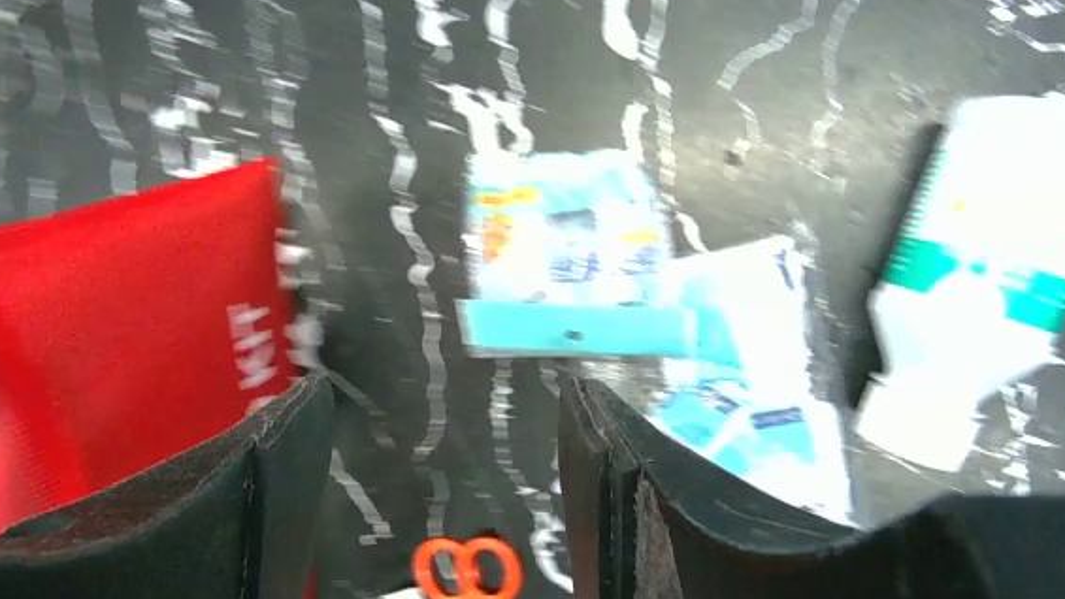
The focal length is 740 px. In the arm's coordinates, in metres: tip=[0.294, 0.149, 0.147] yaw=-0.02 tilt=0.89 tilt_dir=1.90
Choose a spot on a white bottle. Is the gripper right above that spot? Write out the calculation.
White bottle: pixel (969, 302)
Where the gripper would land: (585, 338)
Error right in the image ≈ 0.110 m
Error up in the image ≈ 0.017 m
Image right, in the arm's axes = (cos(yaw), sin(yaw)) = (cos(-0.02), sin(-0.02)) = (1.000, -0.020)
Image up, in the arm's axes = (-sin(yaw), cos(yaw)) = (0.020, 1.000)
Move = error right · image right + error up · image up = 0.110 · (1.000, -0.020) + 0.017 · (0.020, 1.000) = (0.110, 0.015) m
Target = tip + move = (0.294, 0.149) + (0.110, 0.015) = (0.404, 0.164) m
Distance to move = √(0.110² + 0.015²) = 0.111 m
Lined up (within 0.02 m)? 0.111 ≥ 0.02, so no
